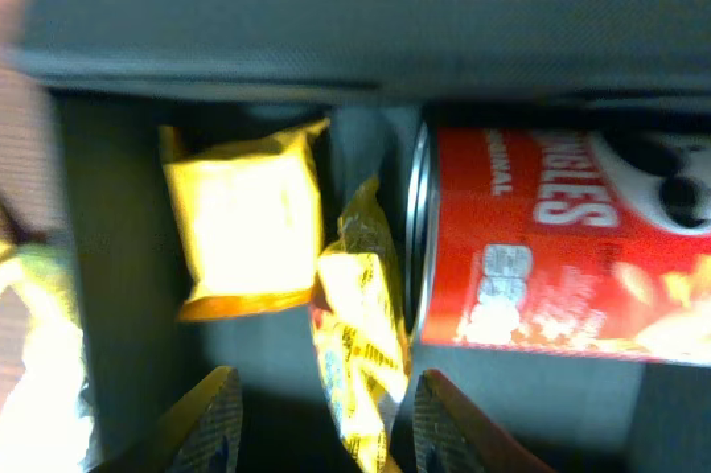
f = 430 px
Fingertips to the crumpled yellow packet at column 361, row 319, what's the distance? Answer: 4.8 cm
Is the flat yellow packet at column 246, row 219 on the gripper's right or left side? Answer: left
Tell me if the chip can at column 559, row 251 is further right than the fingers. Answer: yes
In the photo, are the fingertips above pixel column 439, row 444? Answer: yes
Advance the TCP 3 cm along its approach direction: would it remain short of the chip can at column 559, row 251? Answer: no
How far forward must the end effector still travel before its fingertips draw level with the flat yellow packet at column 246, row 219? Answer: 6.3 cm
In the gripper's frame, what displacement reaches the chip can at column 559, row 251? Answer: right: 5.6 cm, up: 2.6 cm and forward: 1.7 cm
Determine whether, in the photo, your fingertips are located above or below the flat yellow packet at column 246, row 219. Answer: below
